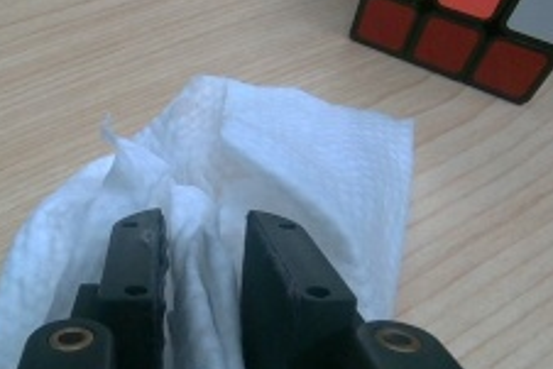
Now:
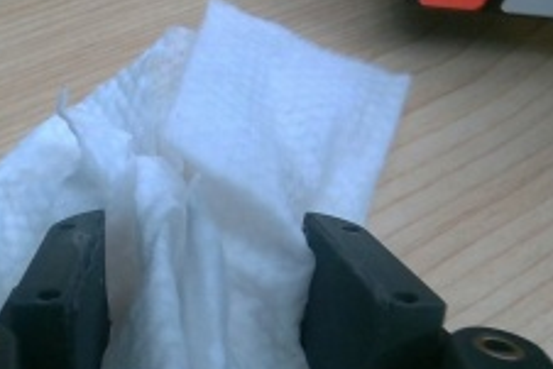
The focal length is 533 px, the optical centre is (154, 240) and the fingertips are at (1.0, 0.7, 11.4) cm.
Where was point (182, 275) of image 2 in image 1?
[208, 289]
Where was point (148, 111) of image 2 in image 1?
[179, 151]
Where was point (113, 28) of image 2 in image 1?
[143, 78]
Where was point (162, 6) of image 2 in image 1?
[185, 58]
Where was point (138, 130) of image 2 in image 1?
[172, 164]
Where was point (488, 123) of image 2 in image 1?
[488, 155]
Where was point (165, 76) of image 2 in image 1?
[194, 120]
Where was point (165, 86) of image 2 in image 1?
[196, 129]
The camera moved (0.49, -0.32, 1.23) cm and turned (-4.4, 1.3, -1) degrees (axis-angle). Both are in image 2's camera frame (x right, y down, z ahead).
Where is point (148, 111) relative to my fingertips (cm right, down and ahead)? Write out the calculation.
Match in image 1: (179, 151)
Lens distortion: small
Corrected for the turn = (179, 151) rotated by (4.4, -1.3, 1) degrees = (169, 109)
Disparity in x = 169 - 148 = 21 px
Pixels from centre = 169 - 154 = 15 px
Depth = (focal length * move right - pixels from centre * move ahead) / disparity = (533 * 0.49 - 15 * 1.23) / 21 = (261.17 - 18.45) / 21 = 242.72 / 21 = 11.6 cm
Right of the camera = (x - centre x) * depth / focal length = (148 - 154) * 11.6 / 533 = -0.1 cm
Down from the camera = (y - centre y) * depth / focal length = (111 - 240) * 11.6 / 533 = -2.8 cm
From the fingertips = (right, down, depth) - fingertips = (-0.1, -2.8, 11.6) - (1.0, 0.7, 11.4) = (-1.1, -3.5, 0.2) cm
Would the fingertips close on that exact spot? no
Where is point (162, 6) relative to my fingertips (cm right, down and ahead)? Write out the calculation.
Match in image 1: (185, 58)
Lens distortion: small
Corrected for the turn = (185, 58) rotated by (4.4, -1.3, 1) degrees = (177, 12)
Disparity in x = 177 - 162 = 15 px
Pixels from centre = 177 - 154 = 23 px
Depth = (focal length * move right - pixels from centre * move ahead) / disparity = (533 * 0.49 - 23 * 1.23) / 15 = (261.17 - 28.29) / 15 = 232.88 / 15 = 15.5 cm
Right of the camera = (x - centre x) * depth / focal length = (162 - 154) * 15.5 / 533 = 0.2 cm
Down from the camera = (y - centre y) * depth / focal length = (6 - 240) * 15.5 / 533 = -6.8 cm
From the fingertips = (right, down, depth) - fingertips = (0.2, -6.8, 15.5) - (1.0, 0.7, 11.4) = (-0.8, -7.5, 4.1) cm
Would the fingertips close on that exact spot? no
